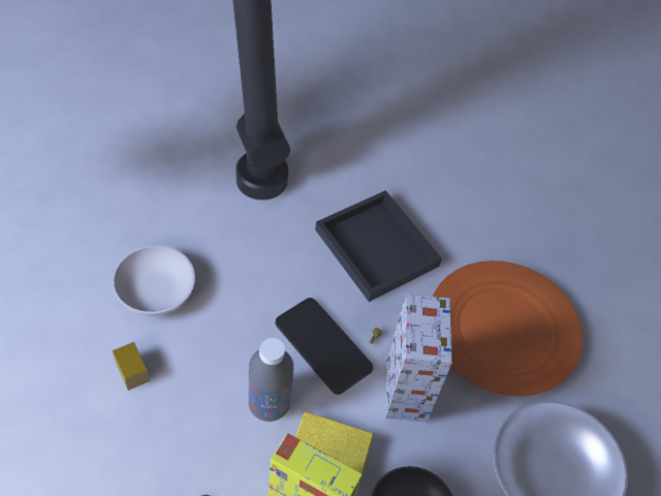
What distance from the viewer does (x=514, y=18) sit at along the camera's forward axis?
5.478 feet

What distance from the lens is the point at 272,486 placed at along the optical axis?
982 mm

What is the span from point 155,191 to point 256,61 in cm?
32.2

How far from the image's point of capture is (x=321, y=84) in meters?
1.52

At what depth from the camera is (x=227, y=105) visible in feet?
4.82

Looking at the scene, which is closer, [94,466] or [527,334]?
[94,466]

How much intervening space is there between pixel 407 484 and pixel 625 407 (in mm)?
338

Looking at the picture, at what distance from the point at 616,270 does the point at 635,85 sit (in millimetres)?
438

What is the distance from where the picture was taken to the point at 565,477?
112.3 centimetres

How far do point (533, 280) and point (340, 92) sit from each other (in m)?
0.49

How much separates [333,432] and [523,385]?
28.0 cm

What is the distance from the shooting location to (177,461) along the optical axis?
1.10 meters

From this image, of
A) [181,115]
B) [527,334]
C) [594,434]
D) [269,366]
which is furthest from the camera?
[181,115]

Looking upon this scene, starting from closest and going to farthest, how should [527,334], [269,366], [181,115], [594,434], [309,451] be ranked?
[309,451] → [269,366] → [594,434] → [527,334] → [181,115]

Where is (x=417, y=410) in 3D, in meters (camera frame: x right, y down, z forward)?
(0.115, 0.215, 1.129)

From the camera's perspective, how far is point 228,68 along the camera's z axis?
1.52 meters

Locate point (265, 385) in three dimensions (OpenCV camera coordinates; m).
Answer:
(-0.080, 0.170, 1.054)

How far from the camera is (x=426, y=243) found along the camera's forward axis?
1.31 metres

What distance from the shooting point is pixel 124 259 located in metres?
1.23

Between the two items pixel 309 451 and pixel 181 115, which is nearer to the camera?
pixel 309 451

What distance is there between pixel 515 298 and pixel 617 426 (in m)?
0.23

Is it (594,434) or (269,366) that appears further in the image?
(594,434)

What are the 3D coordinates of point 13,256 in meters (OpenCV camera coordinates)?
(-0.465, 0.013, 1.256)
